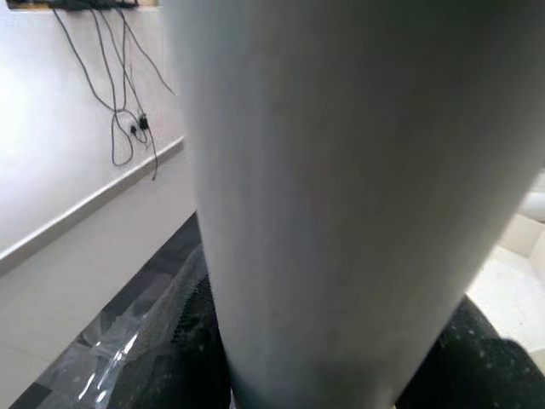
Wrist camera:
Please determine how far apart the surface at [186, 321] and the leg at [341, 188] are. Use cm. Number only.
3.6
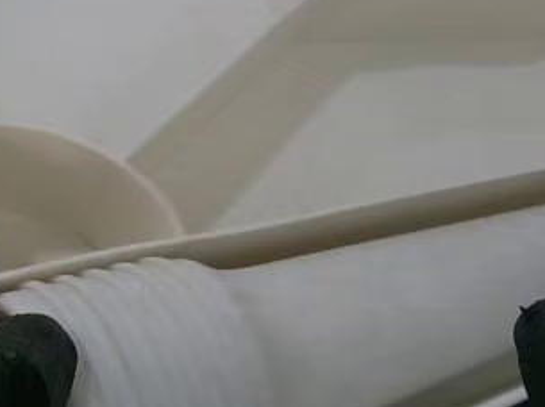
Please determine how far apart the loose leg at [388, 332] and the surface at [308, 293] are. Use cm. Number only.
1.8
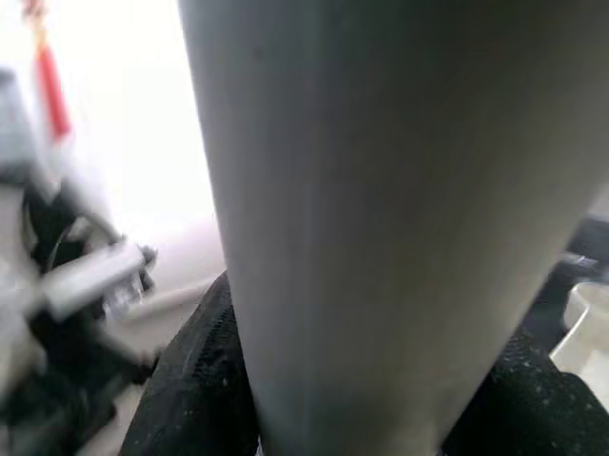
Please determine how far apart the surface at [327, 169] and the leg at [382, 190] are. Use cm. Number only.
0.6
